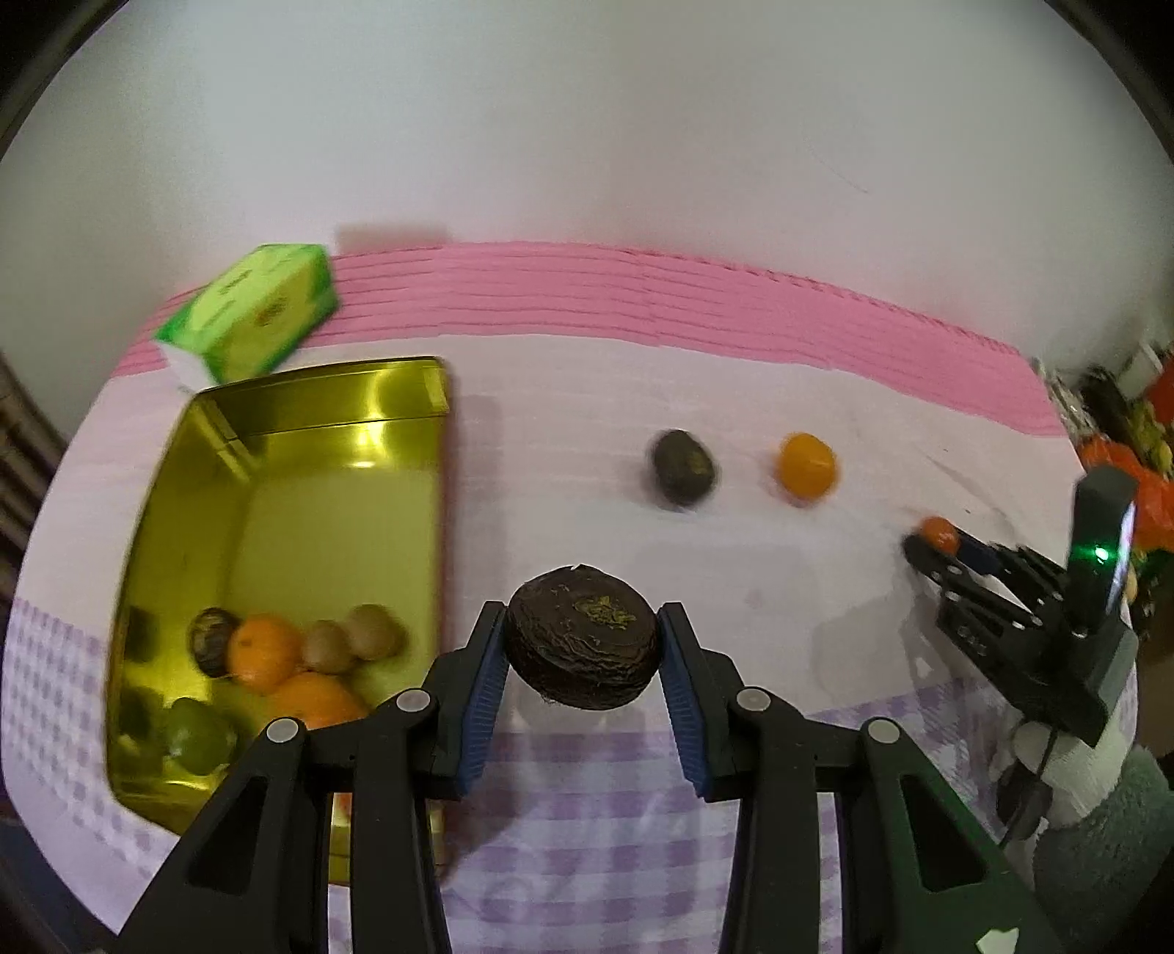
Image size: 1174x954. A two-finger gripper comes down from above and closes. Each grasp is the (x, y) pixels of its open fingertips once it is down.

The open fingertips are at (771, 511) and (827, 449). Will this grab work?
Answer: Yes

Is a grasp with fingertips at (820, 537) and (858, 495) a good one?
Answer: No

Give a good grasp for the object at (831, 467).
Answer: [[768, 435], [835, 517]]

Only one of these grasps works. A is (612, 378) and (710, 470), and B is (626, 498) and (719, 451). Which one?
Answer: B

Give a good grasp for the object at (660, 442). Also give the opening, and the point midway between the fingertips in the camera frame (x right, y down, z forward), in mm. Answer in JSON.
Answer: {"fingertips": [[629, 454], [728, 500]], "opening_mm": 59, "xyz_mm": [50, -11, 236]}

